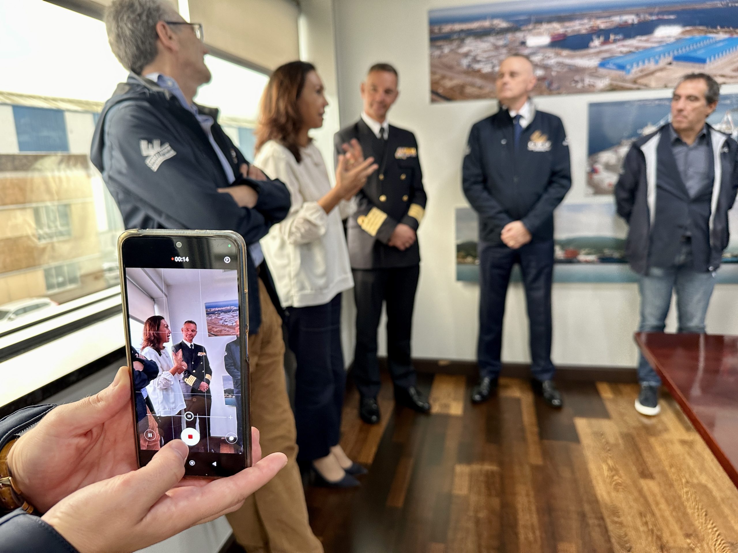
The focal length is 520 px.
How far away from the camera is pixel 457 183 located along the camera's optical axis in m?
3.29

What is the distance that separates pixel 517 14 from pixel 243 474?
10.2 ft

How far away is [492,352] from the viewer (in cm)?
314

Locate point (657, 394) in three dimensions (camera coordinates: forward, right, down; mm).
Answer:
(2857, 1574, 646)

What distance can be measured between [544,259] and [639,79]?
3.75 feet

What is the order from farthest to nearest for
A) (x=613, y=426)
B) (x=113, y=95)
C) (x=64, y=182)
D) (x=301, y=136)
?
1. (x=613, y=426)
2. (x=301, y=136)
3. (x=64, y=182)
4. (x=113, y=95)

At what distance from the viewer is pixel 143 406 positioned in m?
0.78

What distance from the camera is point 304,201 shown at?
199 cm

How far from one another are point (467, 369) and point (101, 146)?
2.75 metres

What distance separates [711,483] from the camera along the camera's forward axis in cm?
218

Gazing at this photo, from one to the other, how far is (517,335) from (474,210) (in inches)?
34.3

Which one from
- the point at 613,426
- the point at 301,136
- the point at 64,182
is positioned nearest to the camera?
the point at 64,182

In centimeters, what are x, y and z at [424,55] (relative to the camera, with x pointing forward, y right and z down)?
(319, 34, -135)

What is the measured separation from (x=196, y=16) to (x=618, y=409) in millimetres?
2804

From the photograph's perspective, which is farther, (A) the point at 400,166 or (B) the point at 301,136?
(A) the point at 400,166

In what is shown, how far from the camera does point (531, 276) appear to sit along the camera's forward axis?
2973 millimetres

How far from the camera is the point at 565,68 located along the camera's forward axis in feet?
9.90

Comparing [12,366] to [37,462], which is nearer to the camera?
[37,462]

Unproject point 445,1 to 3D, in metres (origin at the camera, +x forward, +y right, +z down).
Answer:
(3.11, 0.46, -1.63)

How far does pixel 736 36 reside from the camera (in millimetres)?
2803

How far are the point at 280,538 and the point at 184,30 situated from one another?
4.83ft

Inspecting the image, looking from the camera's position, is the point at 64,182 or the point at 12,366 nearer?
the point at 12,366

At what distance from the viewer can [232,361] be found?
0.76m
